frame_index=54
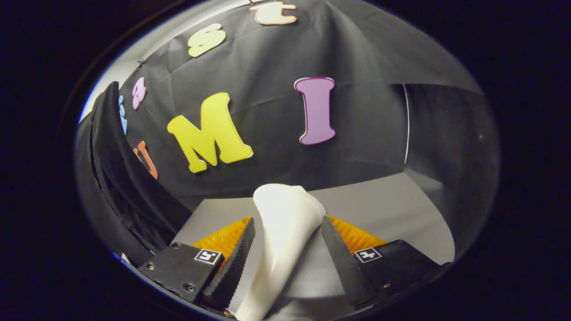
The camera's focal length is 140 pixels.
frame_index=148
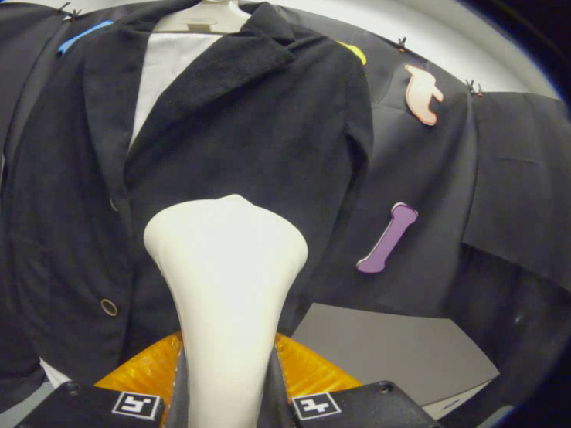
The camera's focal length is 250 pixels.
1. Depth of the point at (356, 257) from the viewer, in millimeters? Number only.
845
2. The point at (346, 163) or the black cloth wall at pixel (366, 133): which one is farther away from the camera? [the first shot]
point at (346, 163)
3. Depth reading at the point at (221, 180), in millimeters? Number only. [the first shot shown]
689
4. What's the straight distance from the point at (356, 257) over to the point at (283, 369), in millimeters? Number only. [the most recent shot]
803
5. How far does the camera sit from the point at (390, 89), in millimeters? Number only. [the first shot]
434
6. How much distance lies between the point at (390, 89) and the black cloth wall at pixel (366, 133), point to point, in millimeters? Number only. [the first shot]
287
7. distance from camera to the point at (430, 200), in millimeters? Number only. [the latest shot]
820
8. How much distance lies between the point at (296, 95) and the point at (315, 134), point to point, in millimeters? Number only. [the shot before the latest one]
208
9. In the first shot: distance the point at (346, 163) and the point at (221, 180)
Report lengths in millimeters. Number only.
642
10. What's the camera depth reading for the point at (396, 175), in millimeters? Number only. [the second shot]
770
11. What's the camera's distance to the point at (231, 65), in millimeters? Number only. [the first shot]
407
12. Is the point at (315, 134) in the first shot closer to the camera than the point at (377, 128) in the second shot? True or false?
true
